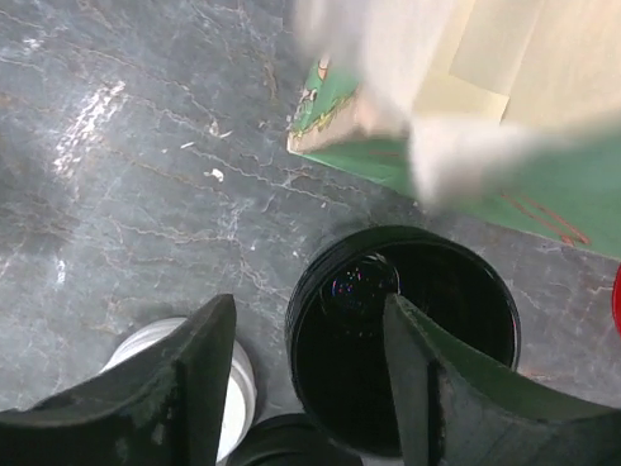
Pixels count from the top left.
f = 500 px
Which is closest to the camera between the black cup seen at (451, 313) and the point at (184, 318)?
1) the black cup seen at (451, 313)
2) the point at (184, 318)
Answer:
1
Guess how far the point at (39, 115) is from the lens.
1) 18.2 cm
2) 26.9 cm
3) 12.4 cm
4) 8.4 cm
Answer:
2
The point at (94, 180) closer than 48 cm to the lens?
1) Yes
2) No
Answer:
1
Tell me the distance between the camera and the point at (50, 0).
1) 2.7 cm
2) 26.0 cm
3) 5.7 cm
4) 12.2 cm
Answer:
2
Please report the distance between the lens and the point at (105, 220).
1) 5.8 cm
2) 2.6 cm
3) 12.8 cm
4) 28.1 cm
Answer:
4
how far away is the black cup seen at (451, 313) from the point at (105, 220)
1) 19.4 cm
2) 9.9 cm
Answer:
1
